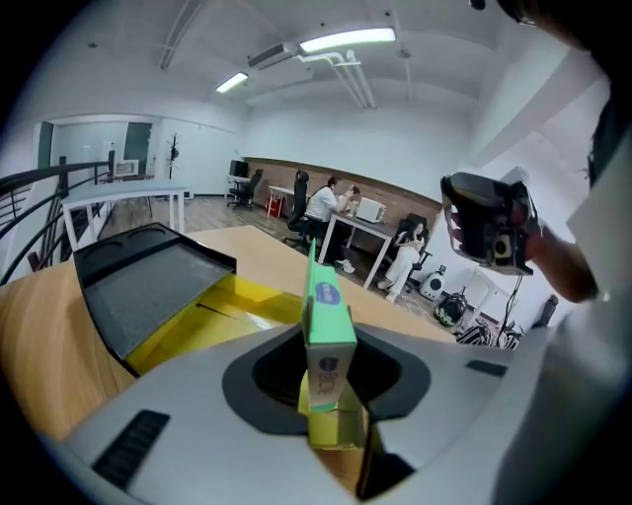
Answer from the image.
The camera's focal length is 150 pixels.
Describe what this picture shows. A wide-angle view from a gripper holding a green box near an open black and yellow box on a table, with people sitting around a desk in a white-walled office behind.
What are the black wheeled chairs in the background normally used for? Sitting at a desk
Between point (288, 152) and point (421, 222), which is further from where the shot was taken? It's point (288, 152).
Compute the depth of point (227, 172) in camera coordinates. Close to 416 cm.
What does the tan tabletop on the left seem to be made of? It seems to be made of wood or a wood-look laminate.
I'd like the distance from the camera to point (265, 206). I'd estimate 421 cm.
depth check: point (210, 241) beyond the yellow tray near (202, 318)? Yes
